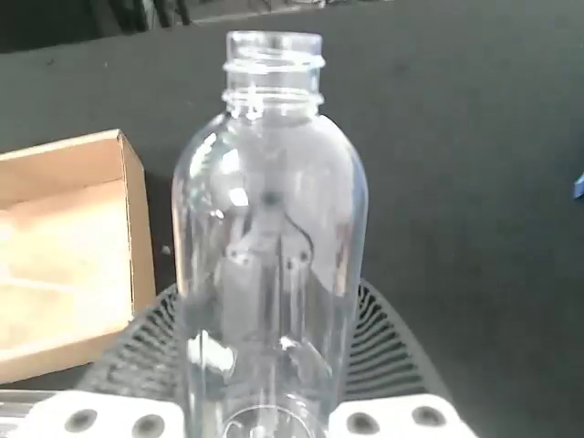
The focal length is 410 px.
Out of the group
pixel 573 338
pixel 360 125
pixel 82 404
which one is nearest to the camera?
pixel 82 404

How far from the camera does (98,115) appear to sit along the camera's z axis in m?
0.38

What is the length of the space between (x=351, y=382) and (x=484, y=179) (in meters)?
0.24

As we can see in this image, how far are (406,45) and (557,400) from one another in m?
0.30

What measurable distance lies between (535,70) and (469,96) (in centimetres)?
6.2

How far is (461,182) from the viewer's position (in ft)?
1.01

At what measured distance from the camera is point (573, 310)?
259 mm

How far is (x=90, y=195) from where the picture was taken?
338mm

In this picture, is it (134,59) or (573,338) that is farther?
(134,59)

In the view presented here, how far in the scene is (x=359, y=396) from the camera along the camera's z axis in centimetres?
10.7

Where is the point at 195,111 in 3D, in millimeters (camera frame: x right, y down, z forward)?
(-80, -91, 366)

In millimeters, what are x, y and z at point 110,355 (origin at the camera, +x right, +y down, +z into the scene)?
(-48, 38, 114)

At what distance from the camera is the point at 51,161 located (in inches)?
12.23

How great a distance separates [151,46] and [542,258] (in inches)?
15.12

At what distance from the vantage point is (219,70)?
1.266ft

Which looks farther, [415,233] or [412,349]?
[415,233]

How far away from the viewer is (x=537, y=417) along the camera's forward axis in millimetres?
237

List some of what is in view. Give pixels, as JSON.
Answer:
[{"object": "clear bottle", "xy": [268, 228]}]
